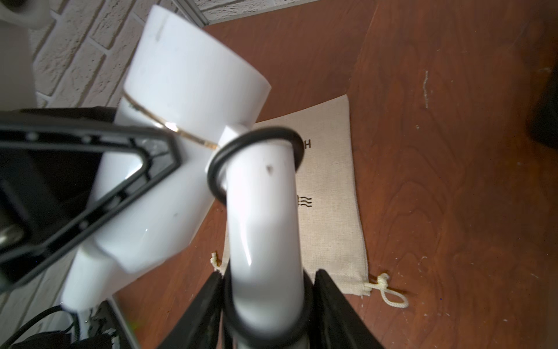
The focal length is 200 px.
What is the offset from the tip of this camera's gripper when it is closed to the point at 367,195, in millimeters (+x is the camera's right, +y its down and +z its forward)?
(121, -23, 149)

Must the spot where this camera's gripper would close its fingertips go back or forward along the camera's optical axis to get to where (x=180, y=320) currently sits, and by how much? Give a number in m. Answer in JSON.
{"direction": "back", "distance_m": 0.025}

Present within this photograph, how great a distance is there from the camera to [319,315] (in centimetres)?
7.3

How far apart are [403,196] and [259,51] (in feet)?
1.260

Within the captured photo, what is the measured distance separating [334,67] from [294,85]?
0.071m

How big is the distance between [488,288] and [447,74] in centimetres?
22.0

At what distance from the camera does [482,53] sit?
228mm

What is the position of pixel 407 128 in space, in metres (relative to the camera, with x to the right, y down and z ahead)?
(0.171, -0.050, 0.244)

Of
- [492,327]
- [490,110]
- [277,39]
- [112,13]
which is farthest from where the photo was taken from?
[112,13]

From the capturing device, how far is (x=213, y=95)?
0.247 ft

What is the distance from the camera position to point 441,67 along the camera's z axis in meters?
0.245

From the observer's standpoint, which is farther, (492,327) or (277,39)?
(277,39)

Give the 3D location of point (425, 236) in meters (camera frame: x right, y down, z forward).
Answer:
(0.163, 0.064, 0.206)

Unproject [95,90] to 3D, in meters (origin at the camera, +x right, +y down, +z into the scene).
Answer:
(-0.450, -0.194, 0.503)

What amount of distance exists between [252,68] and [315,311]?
93 mm

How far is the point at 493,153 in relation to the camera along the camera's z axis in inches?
7.83

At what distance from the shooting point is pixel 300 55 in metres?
0.368

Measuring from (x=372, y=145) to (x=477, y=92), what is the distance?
0.385 ft

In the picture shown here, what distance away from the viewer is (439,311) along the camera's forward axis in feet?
0.609

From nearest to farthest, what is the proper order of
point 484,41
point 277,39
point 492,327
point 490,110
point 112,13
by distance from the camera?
1. point 492,327
2. point 490,110
3. point 484,41
4. point 277,39
5. point 112,13

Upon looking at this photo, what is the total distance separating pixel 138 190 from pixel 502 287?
28.9 centimetres

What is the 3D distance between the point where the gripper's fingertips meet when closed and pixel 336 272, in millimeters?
172

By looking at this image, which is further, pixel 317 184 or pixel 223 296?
pixel 317 184

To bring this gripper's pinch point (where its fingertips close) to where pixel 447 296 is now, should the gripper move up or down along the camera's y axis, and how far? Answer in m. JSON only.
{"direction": "down", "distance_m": 0.060}

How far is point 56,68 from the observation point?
17.30 inches

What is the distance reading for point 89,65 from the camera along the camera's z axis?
18.94 inches

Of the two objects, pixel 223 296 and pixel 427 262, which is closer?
pixel 223 296
